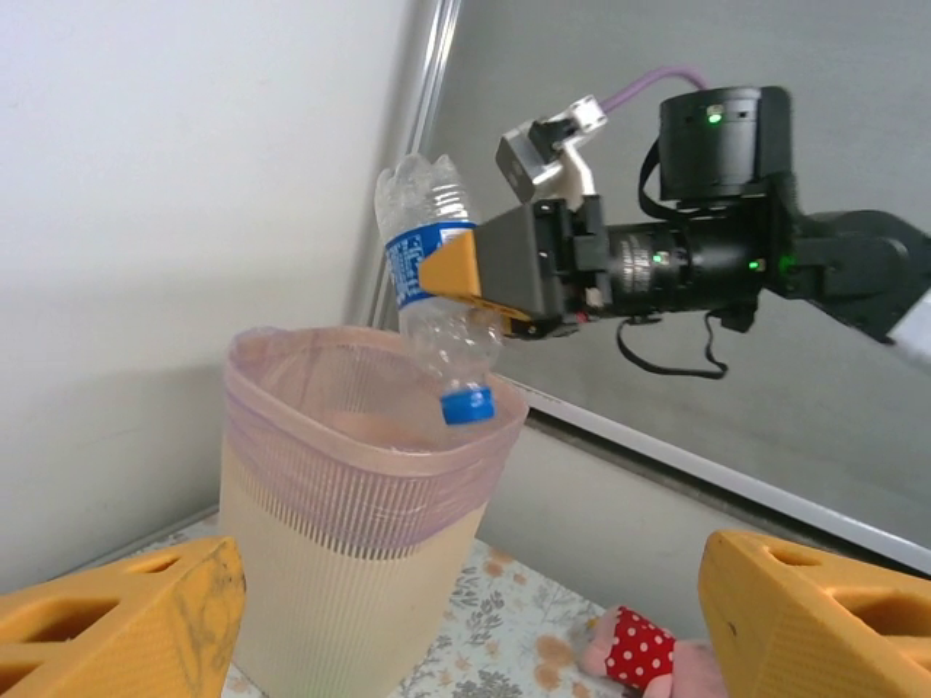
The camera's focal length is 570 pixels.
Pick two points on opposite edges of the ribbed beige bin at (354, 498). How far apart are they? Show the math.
Actual size ≈ 23.2 cm
Edge pixels: (222, 509), (479, 519)
Size in pixels = √((479 − 222)² + (519 − 509)²) = 257 px
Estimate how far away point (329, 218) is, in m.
0.830
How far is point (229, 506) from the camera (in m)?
0.504
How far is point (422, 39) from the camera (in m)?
0.829
